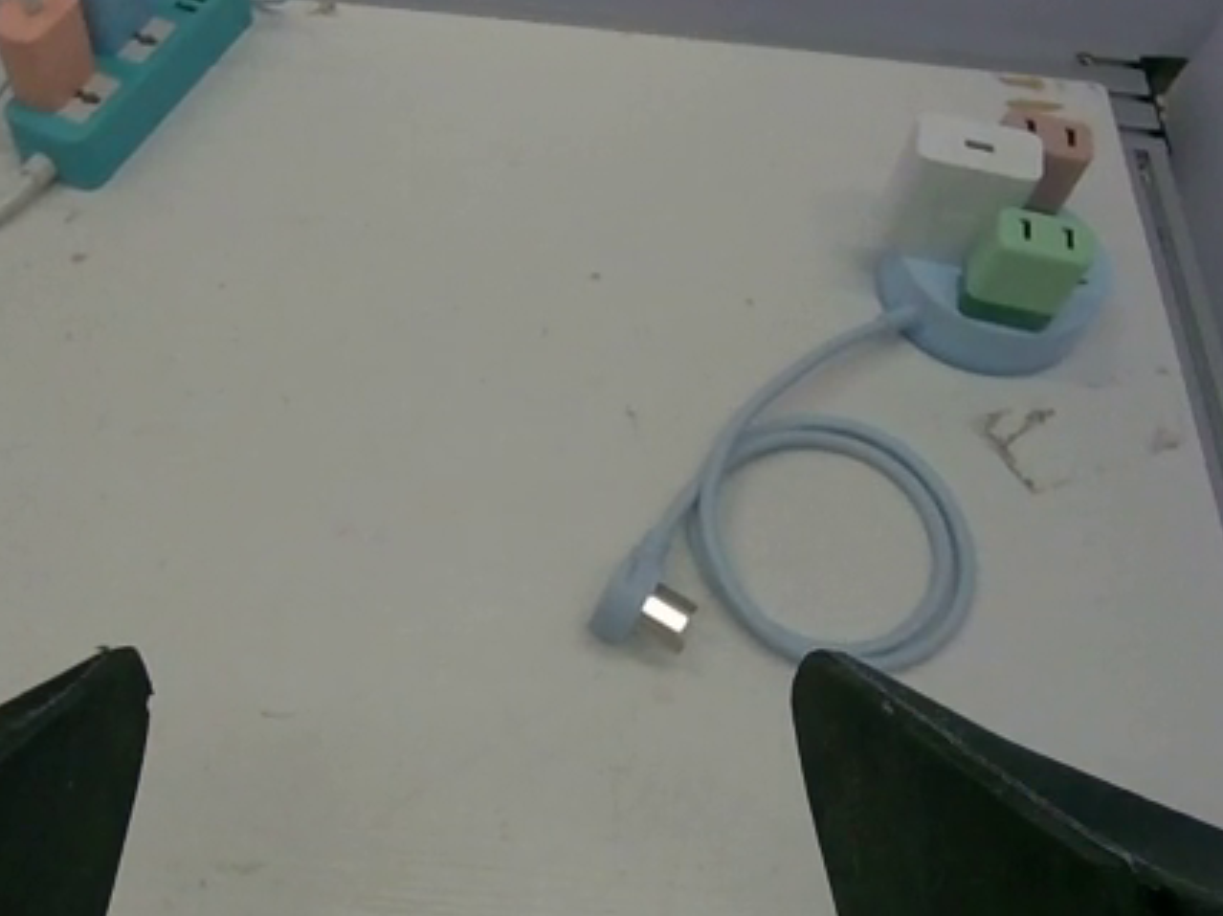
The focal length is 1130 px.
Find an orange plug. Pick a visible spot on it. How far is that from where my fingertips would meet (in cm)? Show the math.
Where the fingertips would meet: at (468, 679), depth ≈ 14.9 cm
Orange plug: at (38, 24), depth ≈ 51.1 cm
Forward = object depth − fingertip depth = 51.1 − 14.9 = 36.2 cm
Right of the fingertips ≈ -20.0 cm
Down from the fingertips ≈ -25.5 cm
Total distance = √(forward² + right² + down²) = √(36.2² + (-20.0)² + (-25.5)²) = 48.6 cm
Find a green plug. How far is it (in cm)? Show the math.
Location: (1026, 265)
Opposite edges: (992, 323), (1055, 217)
Size in pixels = √((1055 − 992)² + (323 − 217)²) = 123 px
Physical size ≈ 5.1 cm
Depth = focal length × physical size ÷ size in pixels = 1130 × 5.1 ÷ 123 = 46.9 cm
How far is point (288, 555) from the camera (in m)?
0.464
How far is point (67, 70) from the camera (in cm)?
53.1
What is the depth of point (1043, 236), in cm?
47.2
